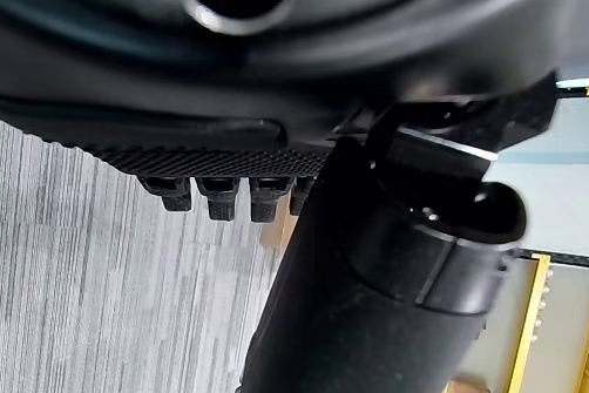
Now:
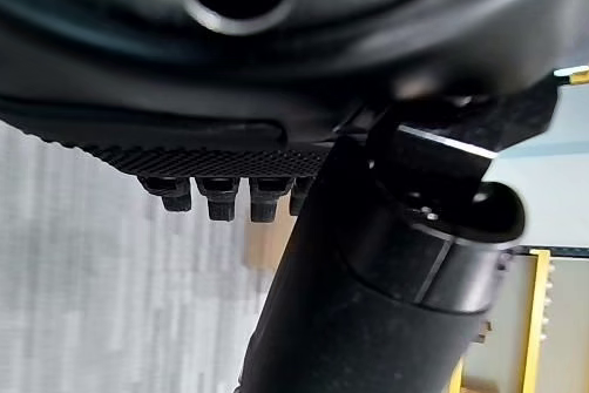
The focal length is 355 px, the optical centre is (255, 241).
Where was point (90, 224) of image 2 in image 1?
[135, 187]
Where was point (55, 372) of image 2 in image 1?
[95, 316]
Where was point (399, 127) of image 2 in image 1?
on the gripper
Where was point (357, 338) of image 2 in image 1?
on the gripper
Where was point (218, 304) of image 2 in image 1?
[235, 278]
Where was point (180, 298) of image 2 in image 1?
[202, 266]
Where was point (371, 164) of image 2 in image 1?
on the gripper
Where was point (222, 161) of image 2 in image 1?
on the gripper
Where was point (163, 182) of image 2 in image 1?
on the gripper
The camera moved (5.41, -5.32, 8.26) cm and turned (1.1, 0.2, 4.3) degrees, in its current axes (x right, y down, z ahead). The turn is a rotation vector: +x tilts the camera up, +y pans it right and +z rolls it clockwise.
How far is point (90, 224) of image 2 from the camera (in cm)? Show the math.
Match in image 1: (135, 187)
Lens distortion: small
Without the rotation = (135, 187) rotated by (-1.1, -0.2, -4.3) degrees = (130, 203)
Disparity in x = 130 - 90 = 40 px
Pixels from centre = 130 - 255 = -125 px
Depth = (focal length × move right - pixels from centre × move ahead) / disparity = (355 × 5.41 - (-125) × 8.26) / 40 = (1920.55 - (-1032.5)) / 40 = 2953.05 / 40 = 73.8 cm
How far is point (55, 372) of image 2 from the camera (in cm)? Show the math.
Match in image 1: (95, 316)
Lens distortion: small
Without the rotation = (95, 316) rotated by (-1.1, -0.2, -4.3) degrees = (99, 335)
Disparity in x = 99 - 55 = 44 px
Pixels from centre = 99 - 255 = -156 px
Depth = (focal length × move right - pixels from centre × move ahead) / disparity = (355 × 5.41 - (-156) × 8.26) / 44 = (1920.55 - (-1288.56)) / 44 = 3209.11 / 44 = 72.9 cm
